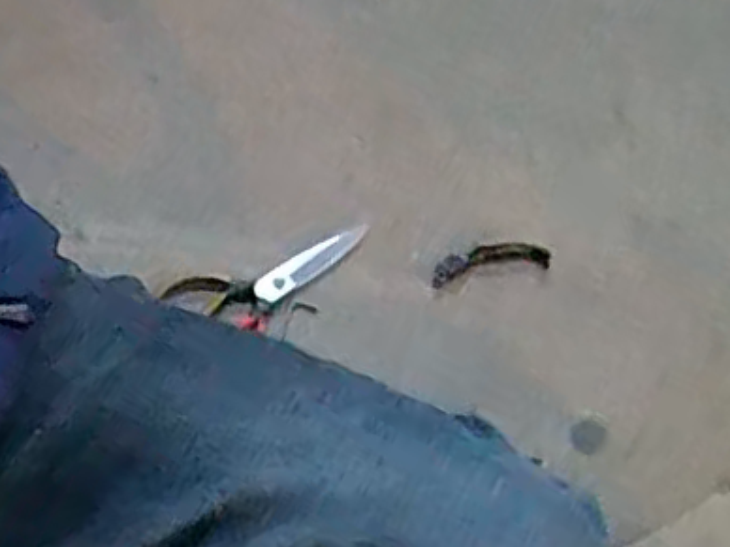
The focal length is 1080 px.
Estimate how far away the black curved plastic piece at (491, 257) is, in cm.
103.7
